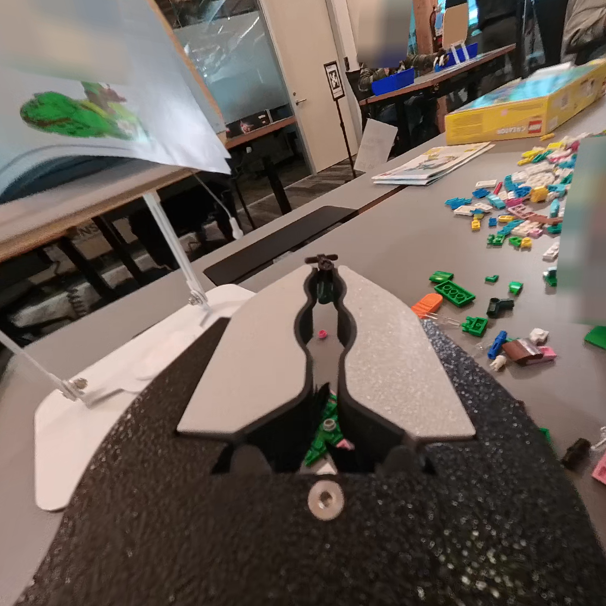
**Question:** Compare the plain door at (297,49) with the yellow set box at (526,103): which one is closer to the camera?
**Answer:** The yellow set box, by the look of it.

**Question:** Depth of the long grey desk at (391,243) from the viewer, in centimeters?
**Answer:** 35.7 centimeters, roughly.

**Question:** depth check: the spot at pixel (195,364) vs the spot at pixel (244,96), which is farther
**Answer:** I think the spot at pixel (244,96).

